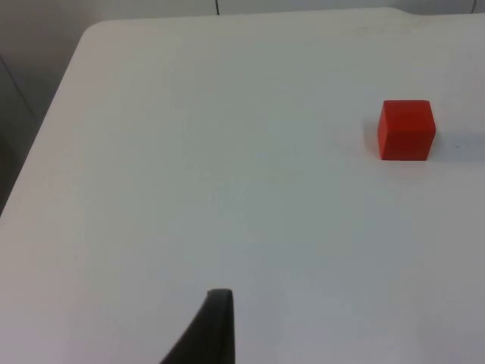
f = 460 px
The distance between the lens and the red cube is 49.4cm.
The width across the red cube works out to 6.2cm.
